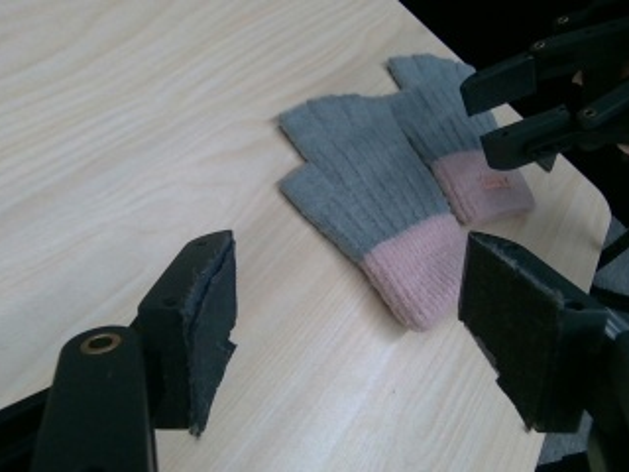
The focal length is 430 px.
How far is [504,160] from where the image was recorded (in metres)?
0.21

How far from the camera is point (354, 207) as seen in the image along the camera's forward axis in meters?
0.25

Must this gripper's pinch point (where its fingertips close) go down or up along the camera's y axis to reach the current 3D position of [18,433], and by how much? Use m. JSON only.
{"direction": "down", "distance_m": 0.021}

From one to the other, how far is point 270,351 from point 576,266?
0.26m

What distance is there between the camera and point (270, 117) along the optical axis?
0.27 meters

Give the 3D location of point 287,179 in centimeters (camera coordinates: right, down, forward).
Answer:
(-1.6, -3.3, 24.9)

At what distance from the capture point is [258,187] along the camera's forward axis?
9.71 inches

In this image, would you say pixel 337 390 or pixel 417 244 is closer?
pixel 337 390

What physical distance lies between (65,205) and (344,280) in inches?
5.78

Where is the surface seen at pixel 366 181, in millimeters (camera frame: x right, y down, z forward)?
(32, -34, 265)

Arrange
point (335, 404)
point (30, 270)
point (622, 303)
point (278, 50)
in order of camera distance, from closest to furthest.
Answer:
1. point (30, 270)
2. point (335, 404)
3. point (278, 50)
4. point (622, 303)

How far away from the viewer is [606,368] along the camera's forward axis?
6.7cm

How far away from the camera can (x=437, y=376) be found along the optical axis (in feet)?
0.79

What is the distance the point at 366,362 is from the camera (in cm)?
22.6

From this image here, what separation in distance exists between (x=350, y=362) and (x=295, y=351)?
0.101 ft

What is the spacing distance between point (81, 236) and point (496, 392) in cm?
24.0

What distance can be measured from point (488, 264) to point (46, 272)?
0.596 ft

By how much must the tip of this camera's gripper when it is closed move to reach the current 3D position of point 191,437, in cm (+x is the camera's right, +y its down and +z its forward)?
(-6.1, 7.8, 6.7)

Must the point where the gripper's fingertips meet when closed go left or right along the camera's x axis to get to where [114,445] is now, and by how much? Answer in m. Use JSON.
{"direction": "left", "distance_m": 0.032}

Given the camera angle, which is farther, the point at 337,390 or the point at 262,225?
the point at 262,225

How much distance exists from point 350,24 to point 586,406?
34.2 cm

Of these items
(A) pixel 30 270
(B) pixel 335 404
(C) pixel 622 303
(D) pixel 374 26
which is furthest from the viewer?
(C) pixel 622 303

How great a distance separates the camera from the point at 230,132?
256 millimetres

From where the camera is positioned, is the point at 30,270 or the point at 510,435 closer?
the point at 30,270

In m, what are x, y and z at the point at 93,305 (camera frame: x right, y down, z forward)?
(-0.098, 0.031, 0.187)

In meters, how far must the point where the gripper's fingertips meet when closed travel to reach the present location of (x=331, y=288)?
0.13

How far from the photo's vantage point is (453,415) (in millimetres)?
233
